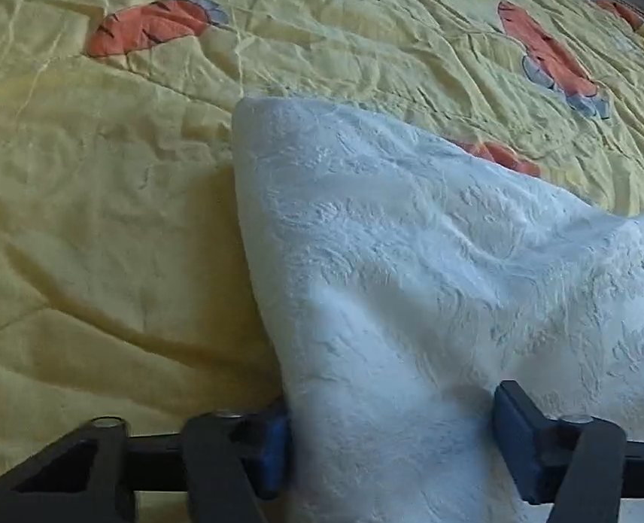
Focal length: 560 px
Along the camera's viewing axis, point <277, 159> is 176 millimeters out.
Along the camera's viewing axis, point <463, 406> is 136 millimeters out.
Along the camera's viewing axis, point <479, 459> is 131 millimeters out.
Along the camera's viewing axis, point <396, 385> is 133 millimeters out.
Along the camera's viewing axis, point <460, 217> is 176 millimeters out.
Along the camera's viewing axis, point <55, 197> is 180 millimeters out.
